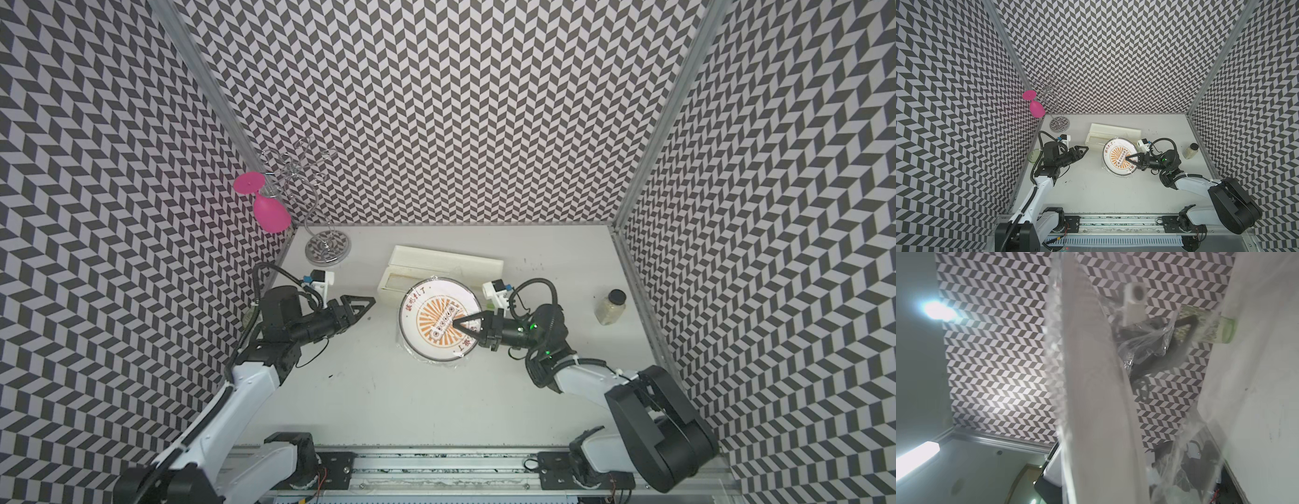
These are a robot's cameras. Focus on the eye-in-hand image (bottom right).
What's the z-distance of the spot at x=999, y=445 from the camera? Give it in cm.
Approx. 80.7 cm.
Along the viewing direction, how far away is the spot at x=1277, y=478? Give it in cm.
Approx. 26.5 cm.
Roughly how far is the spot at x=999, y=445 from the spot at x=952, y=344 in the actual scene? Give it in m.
Approx. 0.364 m.
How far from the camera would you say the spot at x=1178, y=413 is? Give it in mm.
Approx. 667 mm.
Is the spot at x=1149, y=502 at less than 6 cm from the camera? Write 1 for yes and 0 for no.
0
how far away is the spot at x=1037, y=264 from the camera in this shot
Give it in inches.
Approx. 23.4 in.
